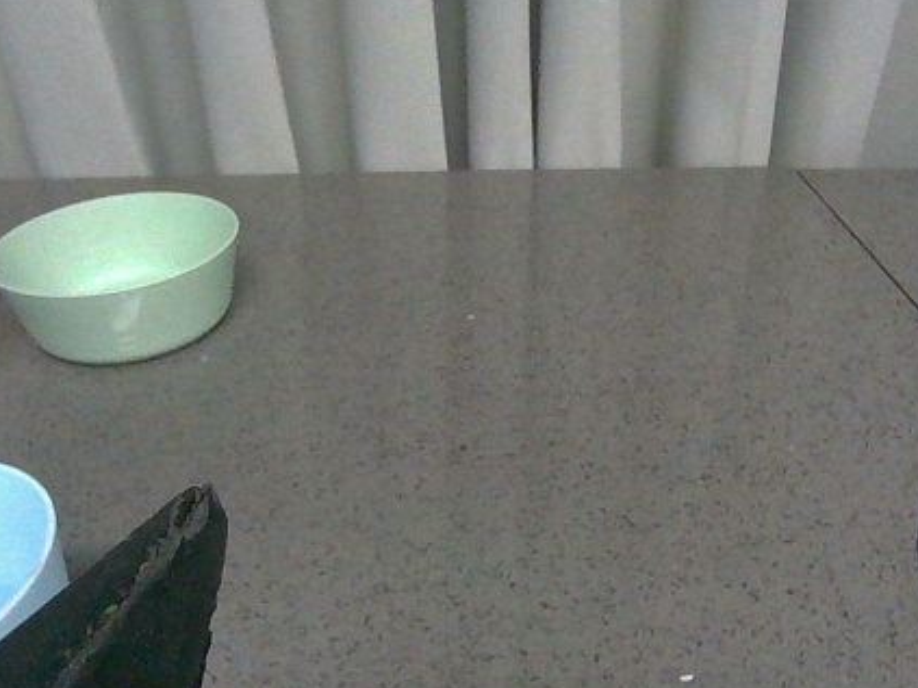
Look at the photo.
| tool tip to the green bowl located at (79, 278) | 42.7 centimetres |
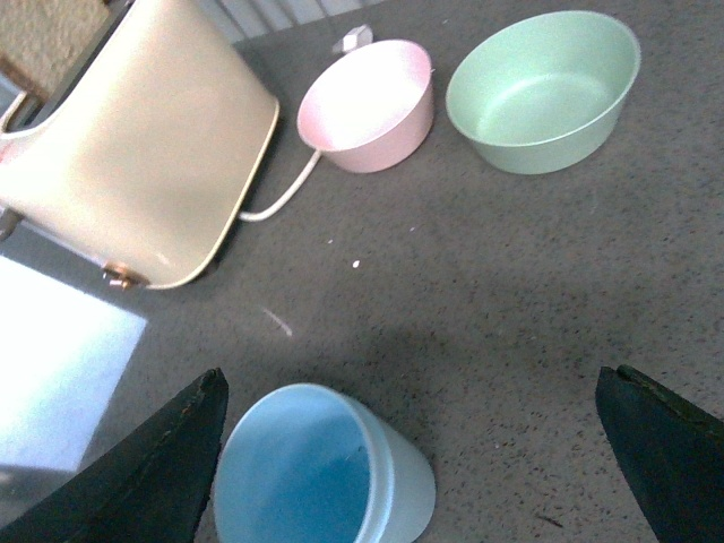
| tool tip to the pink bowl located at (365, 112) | 34.4 centimetres |
